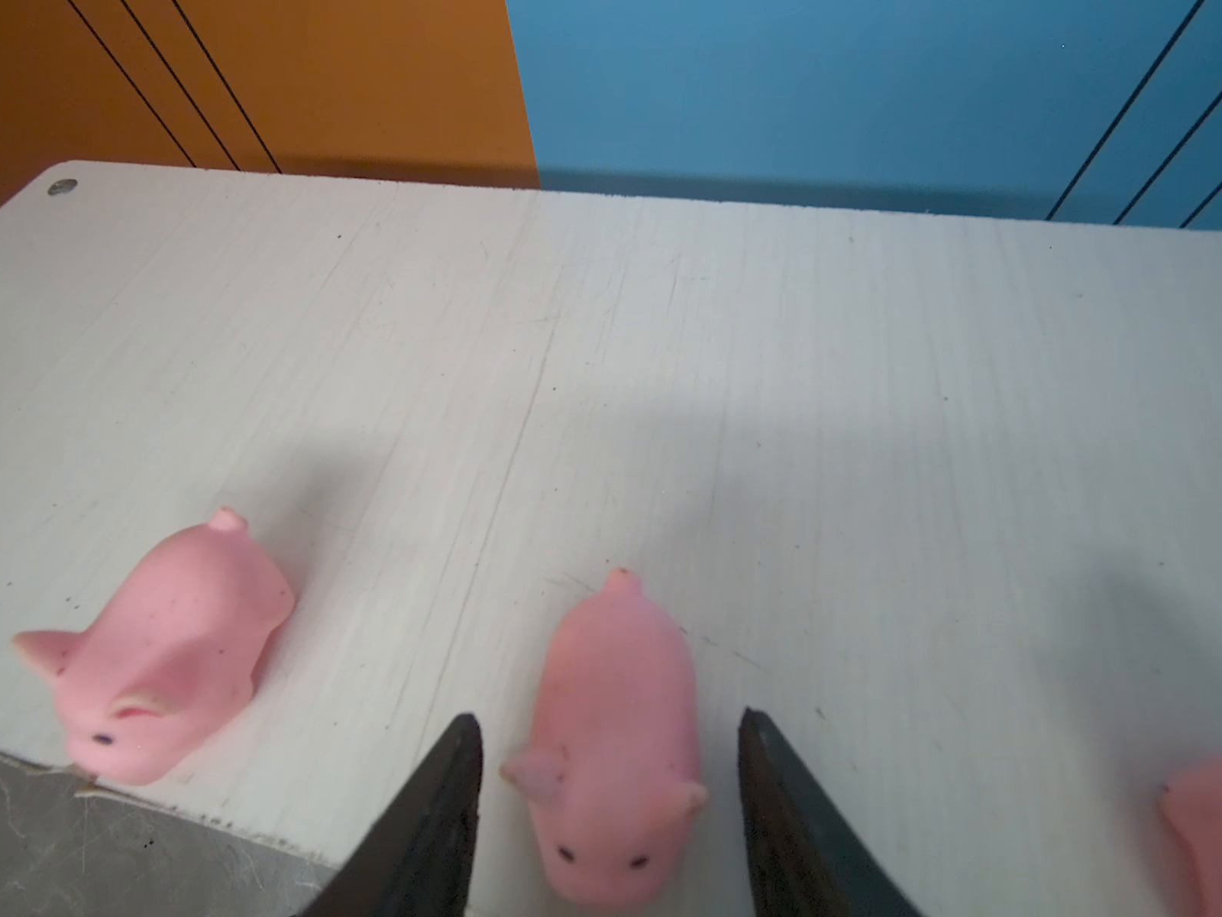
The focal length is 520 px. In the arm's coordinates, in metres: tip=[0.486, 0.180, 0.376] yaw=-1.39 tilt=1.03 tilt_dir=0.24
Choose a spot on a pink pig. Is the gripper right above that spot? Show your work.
Pink pig: pixel (149, 679)
Going straight down, the gripper lands at: (608, 743)
Gap right in the image: about -0.084 m
Gap up in the image: about 0.009 m
Image right, in the arm's axes = (cos(yaw), sin(yaw)) = (cos(-1.39), sin(-1.39)) = (0.180, -0.984)
Image up, in the arm's axes = (-sin(yaw), cos(yaw)) = (0.984, 0.180)
Move = gap right * image right + gap up * image up = -0.084 * (0.180, -0.984) + 0.009 * (0.984, 0.180) = (-0.006, 0.084) m
Goal = tip + move = (0.486, 0.180) + (-0.006, 0.084) = (0.480, 0.264) m
Distance to move = sqrt((-0.006)^2 + 0.084^2) = 0.084 m
Lined up (within 0.02 m)? 0.084 >= 0.02, so no
